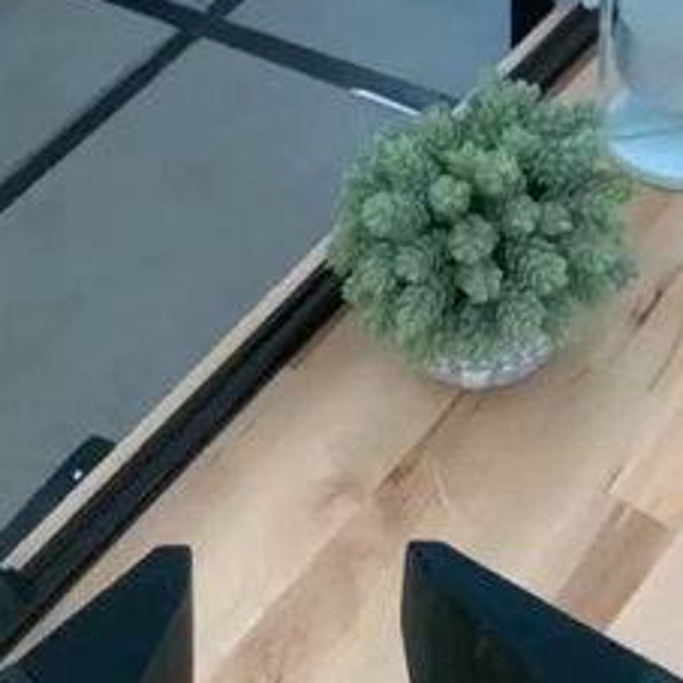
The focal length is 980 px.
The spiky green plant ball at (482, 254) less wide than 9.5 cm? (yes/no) no
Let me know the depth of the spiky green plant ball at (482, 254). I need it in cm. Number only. 43.0
